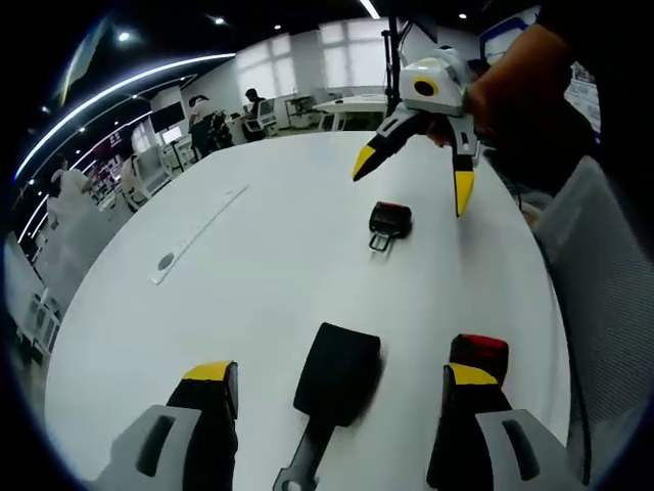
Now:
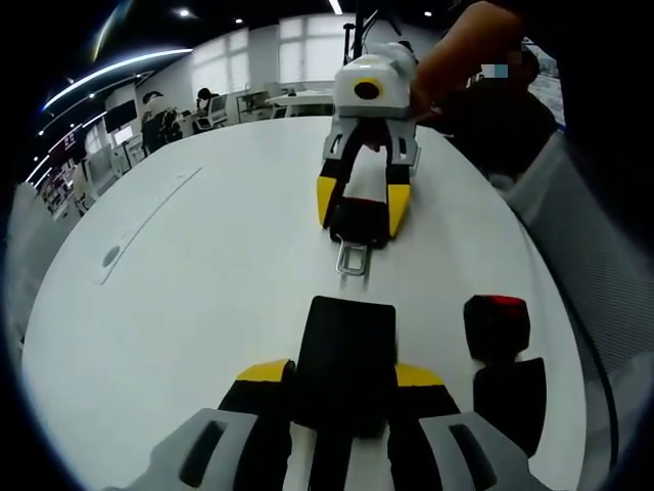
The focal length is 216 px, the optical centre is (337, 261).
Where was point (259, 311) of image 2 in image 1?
[287, 323]
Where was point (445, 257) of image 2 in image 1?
[449, 291]
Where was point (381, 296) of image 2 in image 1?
[383, 322]
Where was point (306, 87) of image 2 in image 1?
[353, 92]
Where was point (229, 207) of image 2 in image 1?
[272, 230]
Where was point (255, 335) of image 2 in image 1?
[282, 341]
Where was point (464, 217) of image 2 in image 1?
[480, 250]
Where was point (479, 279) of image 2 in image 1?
[477, 315]
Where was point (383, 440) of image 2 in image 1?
[357, 433]
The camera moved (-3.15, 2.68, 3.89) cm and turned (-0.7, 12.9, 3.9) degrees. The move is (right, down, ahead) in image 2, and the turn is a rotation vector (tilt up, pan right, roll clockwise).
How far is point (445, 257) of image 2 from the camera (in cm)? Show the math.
Same point in image 1: (449, 291)
Lens distortion: too large to triangulate
Depth by eye ~ 18.8 cm
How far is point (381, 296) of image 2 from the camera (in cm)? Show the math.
Same point in image 1: (383, 322)
Lens distortion: small
Without the rotation = (383, 322) rotated by (0.7, -12.9, -3.9) degrees = (337, 316)
Disparity in x = 337 - 381 = -44 px
Pixels from centre = 337 - 337 = 0 px
Depth = (focal length * move right - pixels from centre * move ahead) / disparity = (216 * (-3.15) - 0 * 3.89) / (-44) = (-680.4 - 0) / (-44) = -680.4 / (-44) = 15.5 cm
